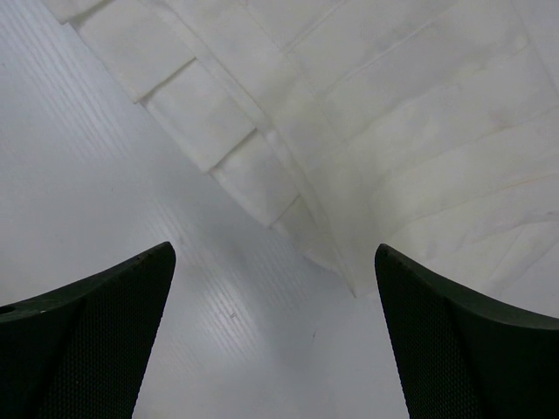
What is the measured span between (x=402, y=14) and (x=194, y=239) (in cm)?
20.3

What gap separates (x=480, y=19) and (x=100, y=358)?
26.4cm

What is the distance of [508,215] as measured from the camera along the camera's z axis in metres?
0.265

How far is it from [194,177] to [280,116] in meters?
0.072

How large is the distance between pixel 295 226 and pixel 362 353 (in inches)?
5.50

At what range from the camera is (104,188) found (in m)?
0.233

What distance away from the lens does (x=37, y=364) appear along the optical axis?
0.068 meters

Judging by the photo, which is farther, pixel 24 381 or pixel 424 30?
pixel 424 30

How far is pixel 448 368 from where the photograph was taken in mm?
81

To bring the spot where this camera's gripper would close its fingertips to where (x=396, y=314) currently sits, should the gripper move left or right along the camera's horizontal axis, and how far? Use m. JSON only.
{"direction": "right", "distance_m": 0.044}

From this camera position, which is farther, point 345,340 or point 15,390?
point 345,340

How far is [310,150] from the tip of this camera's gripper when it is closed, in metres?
0.101

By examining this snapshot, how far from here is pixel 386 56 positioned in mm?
214

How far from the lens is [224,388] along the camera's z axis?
0.302 m

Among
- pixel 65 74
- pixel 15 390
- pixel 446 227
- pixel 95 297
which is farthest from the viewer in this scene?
pixel 446 227

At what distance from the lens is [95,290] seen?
3.56 inches

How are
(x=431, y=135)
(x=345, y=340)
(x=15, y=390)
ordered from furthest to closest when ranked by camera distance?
1. (x=345, y=340)
2. (x=431, y=135)
3. (x=15, y=390)

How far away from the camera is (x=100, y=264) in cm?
25.2

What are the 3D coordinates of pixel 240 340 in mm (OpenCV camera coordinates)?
(-39, 111, 285)

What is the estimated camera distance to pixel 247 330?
283 mm

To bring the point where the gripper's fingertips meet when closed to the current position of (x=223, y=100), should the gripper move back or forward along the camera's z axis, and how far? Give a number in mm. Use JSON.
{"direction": "forward", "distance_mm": 61}

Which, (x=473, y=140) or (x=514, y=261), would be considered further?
(x=514, y=261)

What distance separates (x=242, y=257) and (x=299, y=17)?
0.547 feet

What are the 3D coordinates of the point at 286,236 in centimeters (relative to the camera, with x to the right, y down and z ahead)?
(-0.1, 2.2, 25.6)

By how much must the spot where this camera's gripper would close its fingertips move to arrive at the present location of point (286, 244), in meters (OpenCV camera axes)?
(0.006, 0.009, 0.110)

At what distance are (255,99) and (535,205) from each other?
0.229 m

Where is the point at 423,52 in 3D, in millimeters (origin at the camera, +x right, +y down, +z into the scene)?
(87, -98, 217)
